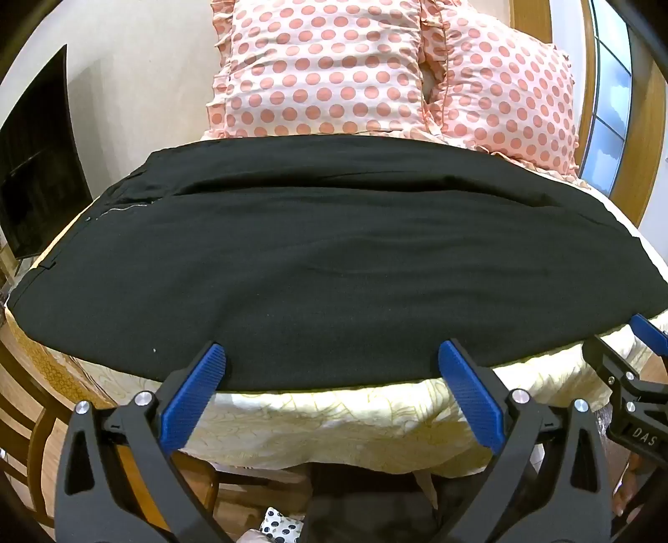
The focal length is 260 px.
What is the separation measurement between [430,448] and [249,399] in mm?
95

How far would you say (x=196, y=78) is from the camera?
45.2cm

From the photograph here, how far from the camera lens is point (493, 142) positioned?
1.338ft

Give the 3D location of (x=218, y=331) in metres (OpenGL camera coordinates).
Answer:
(-0.057, -0.029, -0.115)

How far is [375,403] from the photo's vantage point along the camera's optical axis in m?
0.098

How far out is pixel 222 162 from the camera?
26.6 centimetres

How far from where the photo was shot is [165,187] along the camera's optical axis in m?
0.249

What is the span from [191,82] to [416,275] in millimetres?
728

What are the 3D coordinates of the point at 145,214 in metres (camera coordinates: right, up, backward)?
(-0.191, 0.059, -0.204)

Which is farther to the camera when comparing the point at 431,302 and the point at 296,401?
the point at 431,302

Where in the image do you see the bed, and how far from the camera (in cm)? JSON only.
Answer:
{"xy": [334, 418], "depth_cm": 9.8}

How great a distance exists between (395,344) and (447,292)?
4.8 centimetres

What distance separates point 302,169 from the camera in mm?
239

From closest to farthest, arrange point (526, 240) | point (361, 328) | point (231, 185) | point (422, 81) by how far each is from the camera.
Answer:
1. point (361, 328)
2. point (526, 240)
3. point (231, 185)
4. point (422, 81)

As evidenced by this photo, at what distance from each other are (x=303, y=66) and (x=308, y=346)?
0.500m

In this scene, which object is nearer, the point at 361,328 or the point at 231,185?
the point at 361,328

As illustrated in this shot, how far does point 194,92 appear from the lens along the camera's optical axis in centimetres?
47.8

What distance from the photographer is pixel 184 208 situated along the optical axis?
0.207 metres
